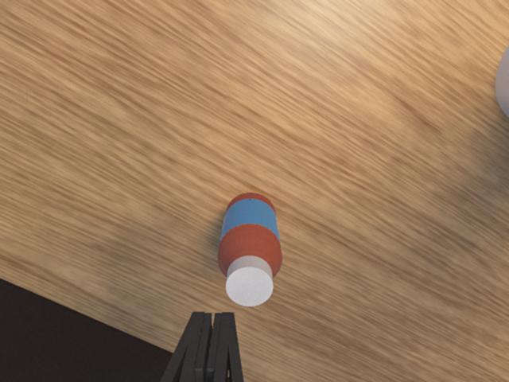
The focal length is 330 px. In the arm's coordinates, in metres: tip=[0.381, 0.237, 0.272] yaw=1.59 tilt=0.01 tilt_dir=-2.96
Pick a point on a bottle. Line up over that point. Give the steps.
Bottle: at (250, 249)
Spot straight below the gripper: (237, 165)
Offset right in the image ≈ 0.012 m
Offset up in the image ≈ -0.032 m
Image right, in the arm's axes = (cos(yaw), sin(yaw)) = (cos(1.59), sin(1.59)) = (-0.019, 1.000)
Image up, in the arm's axes = (-sin(yaw), cos(yaw)) = (-1.000, -0.019)
Move = offset right × image right + offset up × image up = 0.012 × (-0.019, 1.000) + (-0.032) × (-1.000, -0.019) = (0.032, 0.013) m
Goal = tip + move = (0.381, 0.237) + (0.032, 0.013) = (0.413, 0.250) m
Length of the move = √(0.032² + 0.013²) = 0.035 m
Already lined up (within 0.02 m)? 0.035 ≥ 0.02, so no
